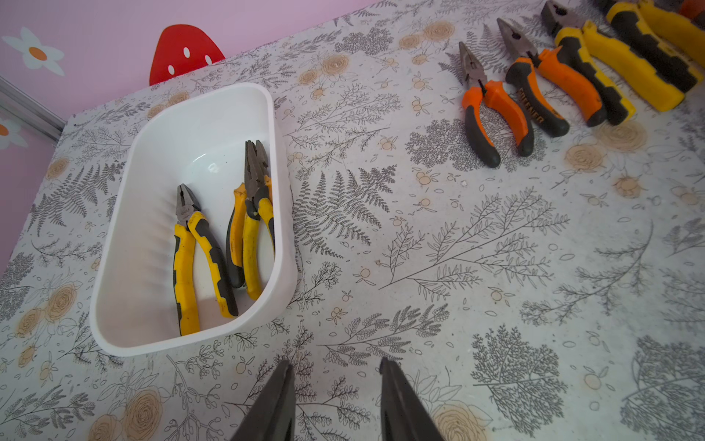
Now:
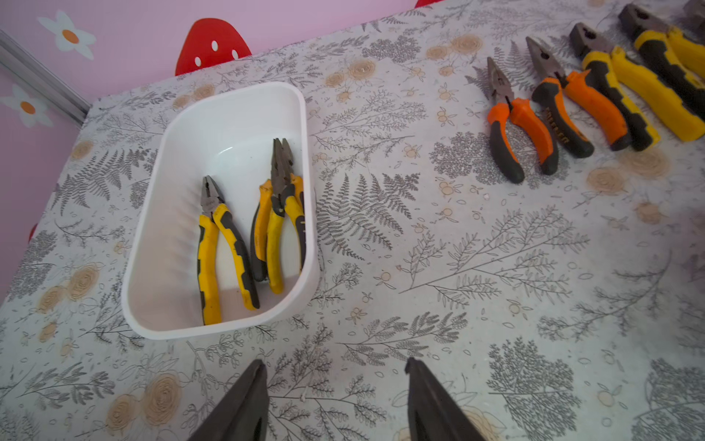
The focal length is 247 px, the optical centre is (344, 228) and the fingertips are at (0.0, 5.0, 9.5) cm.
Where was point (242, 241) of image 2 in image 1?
[219, 248]
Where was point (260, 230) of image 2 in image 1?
[235, 236]
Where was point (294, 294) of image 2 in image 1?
[265, 297]
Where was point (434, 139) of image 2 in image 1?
[409, 129]
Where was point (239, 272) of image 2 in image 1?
[215, 279]
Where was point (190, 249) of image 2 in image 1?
[166, 260]
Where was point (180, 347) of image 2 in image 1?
[160, 361]
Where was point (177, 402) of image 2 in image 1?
[158, 419]
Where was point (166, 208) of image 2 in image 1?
[138, 220]
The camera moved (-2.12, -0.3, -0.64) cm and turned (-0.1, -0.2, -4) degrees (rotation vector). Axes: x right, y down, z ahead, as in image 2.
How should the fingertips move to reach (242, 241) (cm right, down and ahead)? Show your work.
In image 1: (219, 248)
Lens distortion: small
Without the rotation = (219, 248) rotated by (0.1, 0.2, 4) degrees = (219, 239)
Parallax in x = 219 − 242 = -23 px
Pixels from centre = 219 − 344 = -125 px
Depth = (focal length × move right − pixels from centre × move ahead) ÷ parallax = (247 × (-2.12) − (-125) × (-0.64)) ÷ (-23) = (-523.64 − 80) ÷ (-23) = -603.64 ÷ (-23) = 26.2 cm
Right of the camera = (x − centre x) × depth ÷ focal length = (242 − 344) × 26.2 ÷ 247 = -10.8 cm
Down from the camera = (y − centre y) × depth ÷ focal length = (241 − 228) × 26.2 ÷ 247 = 1.4 cm
Offset = (right, down, depth) − fingertips = (-10.8, 1.4, 26.2) − (0.0, 5.0, 9.5) = (-10.8, -3.6, 16.7) cm
Between the fingers? no
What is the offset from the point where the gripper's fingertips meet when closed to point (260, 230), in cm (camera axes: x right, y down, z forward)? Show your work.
In image 1: (235, 236)
Lens distortion: small
Without the rotation = (235, 236) rotated by (0.1, 0.2, 4) degrees = (236, 228)
Parallax in x = 236 − 260 = -24 px
Pixels from centre = 236 − 344 = -108 px
Depth = (focal length × move right − pixels from centre × move ahead) ÷ parallax = (247 × (-2.12) − (-108) × (-0.64)) ÷ (-24) = (-523.64 − 69.12) ÷ (-24) = -592.76 ÷ (-24) = 24.7 cm
Right of the camera = (x − centre x) × depth ÷ focal length = (260 − 344) × 24.7 ÷ 247 = -8.4 cm
Down from the camera = (y − centre y) × depth ÷ focal length = (230 − 228) × 24.7 ÷ 247 = 0.2 cm
Offset = (right, down, depth) − fingertips = (-8.4, 0.2, 24.7) − (0.0, 5.0, 9.5) = (-8.4, -4.8, 15.2) cm
Between the fingers? no
